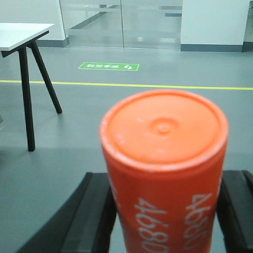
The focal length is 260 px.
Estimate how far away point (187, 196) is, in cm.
8.1
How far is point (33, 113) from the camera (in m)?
2.26
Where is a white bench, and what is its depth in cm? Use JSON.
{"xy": [21, 32], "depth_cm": 179.9}
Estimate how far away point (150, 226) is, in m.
0.09
